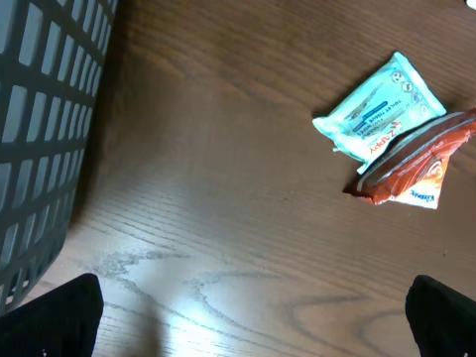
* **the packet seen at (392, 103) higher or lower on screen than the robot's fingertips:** Higher
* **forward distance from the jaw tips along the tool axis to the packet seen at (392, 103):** 269 mm
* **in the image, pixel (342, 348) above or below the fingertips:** Below
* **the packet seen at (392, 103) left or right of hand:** Right
